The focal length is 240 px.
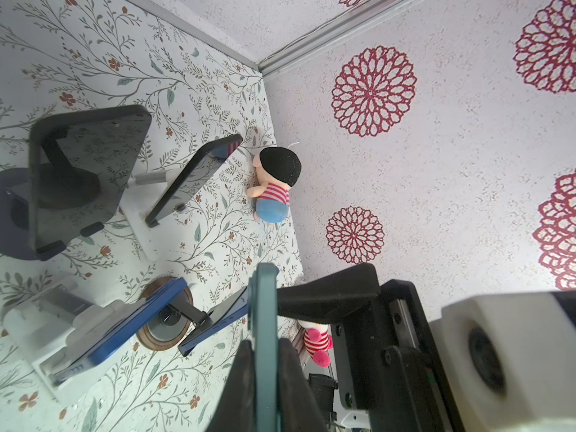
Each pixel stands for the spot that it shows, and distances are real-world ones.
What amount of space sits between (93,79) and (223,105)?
0.264 m

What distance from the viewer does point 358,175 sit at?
719 millimetres

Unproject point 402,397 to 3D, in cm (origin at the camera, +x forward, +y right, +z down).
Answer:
(12.5, 5.6, 8.3)

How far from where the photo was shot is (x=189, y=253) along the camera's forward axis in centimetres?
39.1

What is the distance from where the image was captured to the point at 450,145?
0.616 metres

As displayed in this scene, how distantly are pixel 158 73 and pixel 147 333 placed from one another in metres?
0.376

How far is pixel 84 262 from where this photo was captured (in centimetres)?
25.7

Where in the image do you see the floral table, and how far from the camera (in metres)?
(204,231), 0.425 metres

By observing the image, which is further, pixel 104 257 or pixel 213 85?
pixel 213 85

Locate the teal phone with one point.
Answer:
(262, 299)

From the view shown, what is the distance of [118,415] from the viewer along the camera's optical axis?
10.61 inches

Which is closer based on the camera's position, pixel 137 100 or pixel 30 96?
pixel 30 96

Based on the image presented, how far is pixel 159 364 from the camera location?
32.2 centimetres

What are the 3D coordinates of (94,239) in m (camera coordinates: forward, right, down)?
(0.269, -0.232, 0.026)

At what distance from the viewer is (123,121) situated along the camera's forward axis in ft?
0.474

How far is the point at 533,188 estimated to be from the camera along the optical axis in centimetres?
57.4

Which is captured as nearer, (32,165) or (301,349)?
(32,165)

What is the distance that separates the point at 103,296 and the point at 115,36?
335 mm

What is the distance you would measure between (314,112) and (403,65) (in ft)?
0.790
